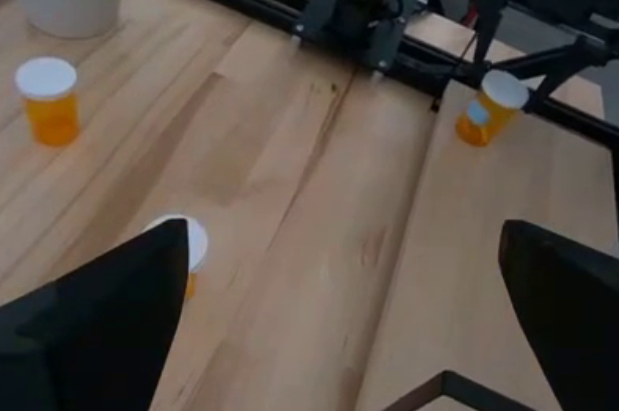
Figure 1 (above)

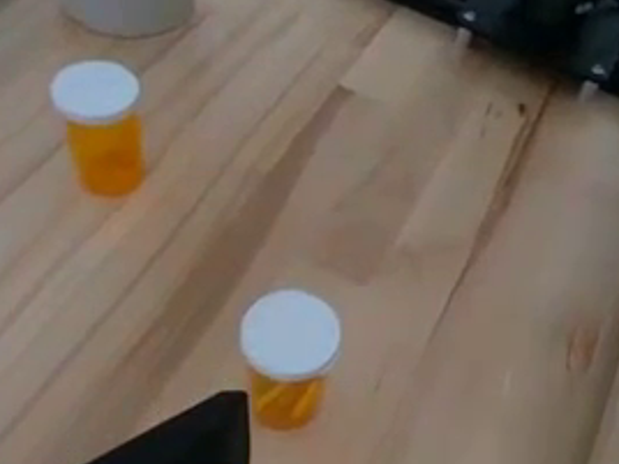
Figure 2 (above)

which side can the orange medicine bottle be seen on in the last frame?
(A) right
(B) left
B
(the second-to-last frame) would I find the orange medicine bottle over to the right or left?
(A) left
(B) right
B
